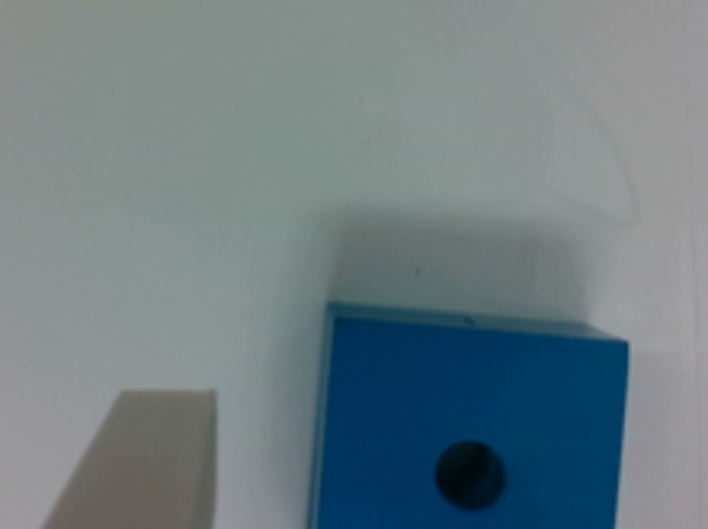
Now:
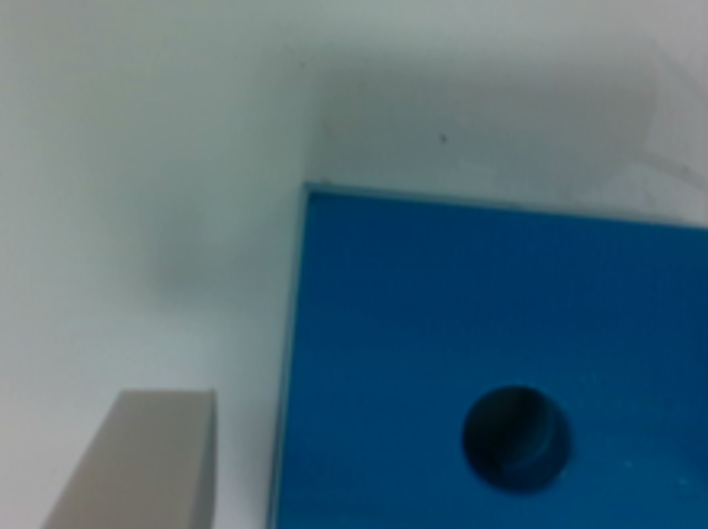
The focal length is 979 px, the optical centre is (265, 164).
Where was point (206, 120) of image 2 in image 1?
[261, 257]
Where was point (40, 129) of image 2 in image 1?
[149, 265]
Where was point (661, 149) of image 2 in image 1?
[568, 275]
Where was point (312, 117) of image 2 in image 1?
[332, 254]
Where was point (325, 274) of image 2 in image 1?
[343, 368]
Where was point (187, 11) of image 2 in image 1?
[248, 184]
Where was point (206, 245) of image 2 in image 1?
[261, 342]
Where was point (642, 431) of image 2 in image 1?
[549, 469]
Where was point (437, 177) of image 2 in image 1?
[417, 295]
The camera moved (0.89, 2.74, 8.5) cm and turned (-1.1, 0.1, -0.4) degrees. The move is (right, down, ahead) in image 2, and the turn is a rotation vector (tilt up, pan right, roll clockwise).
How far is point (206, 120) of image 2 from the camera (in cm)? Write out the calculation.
In image 1: (261, 257)
Lens distortion: small
Without the rotation = (261, 257) rotated by (1.1, -0.1, 0.4) degrees = (259, 238)
Shift in y = 238 - 120 = 118 px
Pixels from centre = 238 - 164 = 74 px
Depth = (focal length · move down - pixels from centre · move ahead) / shift = (979 · 2.74 - 74 · 8.5) / 118 = (2682.46 - 629) / 118 = 2053.46 / 118 = 17.4 cm
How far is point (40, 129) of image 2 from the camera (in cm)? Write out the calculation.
In image 1: (149, 265)
Lens distortion: small
Without the rotation = (149, 265) rotated by (1.1, -0.1, 0.4) degrees = (147, 245)
Shift in y = 245 - 129 = 116 px
Pixels from centre = 245 - 164 = 81 px
Depth = (focal length · move down - pixels from centre · move ahead) / shift = (979 · 2.74 - 81 · 8.5) / 116 = (2682.46 - 688.5) / 116 = 1993.96 / 116 = 17.2 cm
